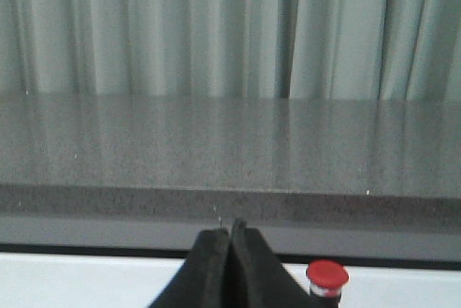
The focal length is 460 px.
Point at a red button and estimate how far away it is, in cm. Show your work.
Location: (327, 274)
Edges: (307, 274), (347, 274)
Apparent size = 347 - 307 = 40 px
Actual size ≈ 3.6 cm
Distance from the camera = focal length * actual size / apparent size = 460 * 3.6 / 40 = 41.4 cm
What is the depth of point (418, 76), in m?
1.102
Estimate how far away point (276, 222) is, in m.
0.567
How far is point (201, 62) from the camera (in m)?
1.147
